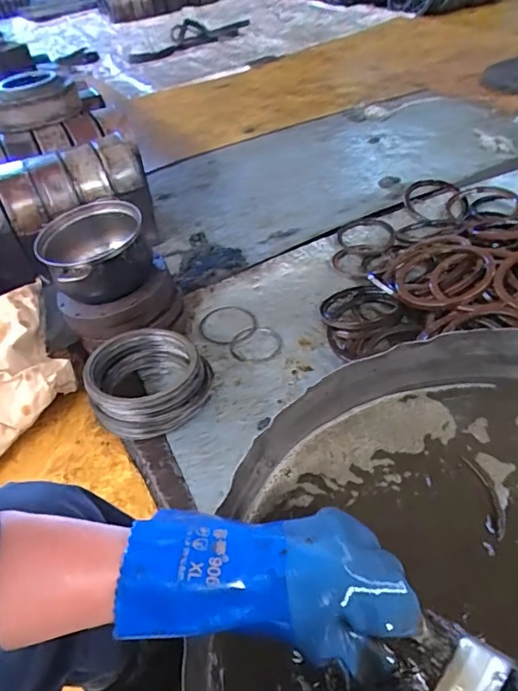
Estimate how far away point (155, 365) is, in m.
0.92
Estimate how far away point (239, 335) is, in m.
1.14
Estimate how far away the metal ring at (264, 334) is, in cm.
109.9
